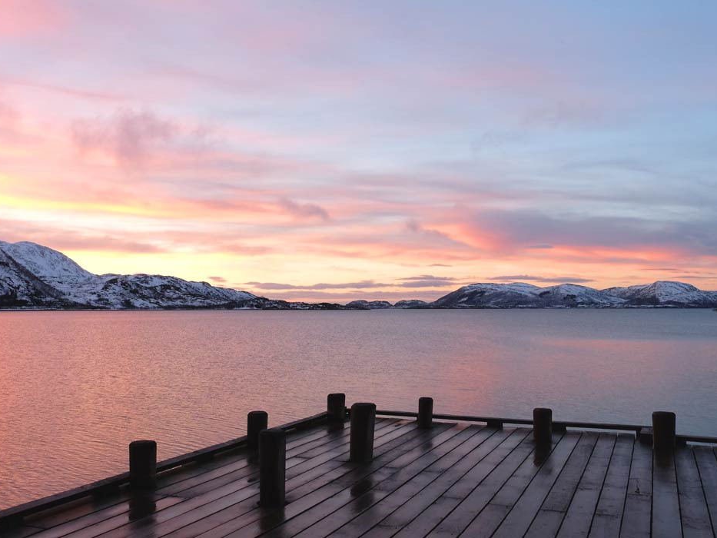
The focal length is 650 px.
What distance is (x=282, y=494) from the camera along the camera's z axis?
9.11 m

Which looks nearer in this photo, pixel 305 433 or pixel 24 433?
pixel 305 433

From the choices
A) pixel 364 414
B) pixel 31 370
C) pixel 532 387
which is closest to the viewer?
pixel 364 414

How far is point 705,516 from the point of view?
29.1 feet

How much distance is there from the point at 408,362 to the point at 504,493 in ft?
172

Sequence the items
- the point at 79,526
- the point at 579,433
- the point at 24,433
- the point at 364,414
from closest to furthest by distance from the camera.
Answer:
the point at 79,526, the point at 364,414, the point at 579,433, the point at 24,433

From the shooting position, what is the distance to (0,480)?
67.8 feet

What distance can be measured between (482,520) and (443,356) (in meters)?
61.8

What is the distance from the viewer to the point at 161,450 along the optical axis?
2420 cm

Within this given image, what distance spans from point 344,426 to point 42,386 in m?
35.2

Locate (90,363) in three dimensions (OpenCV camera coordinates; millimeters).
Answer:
(-25545, 9002, 61178)

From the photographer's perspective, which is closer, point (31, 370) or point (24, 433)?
point (24, 433)

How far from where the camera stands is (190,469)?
11226 mm

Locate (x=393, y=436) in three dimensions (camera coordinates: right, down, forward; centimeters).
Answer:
(79, 377, 1453)

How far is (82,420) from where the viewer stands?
1237 inches

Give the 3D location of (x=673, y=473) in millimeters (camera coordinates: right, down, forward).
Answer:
(5417, 3517, 11265)

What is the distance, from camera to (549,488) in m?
10.2

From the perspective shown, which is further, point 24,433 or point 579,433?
point 24,433

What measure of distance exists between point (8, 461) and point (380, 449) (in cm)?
1695

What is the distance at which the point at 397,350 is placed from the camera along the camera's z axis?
7937cm

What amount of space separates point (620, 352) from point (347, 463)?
70340 mm

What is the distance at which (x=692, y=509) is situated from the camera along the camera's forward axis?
9.17m

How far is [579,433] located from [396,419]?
4465 millimetres
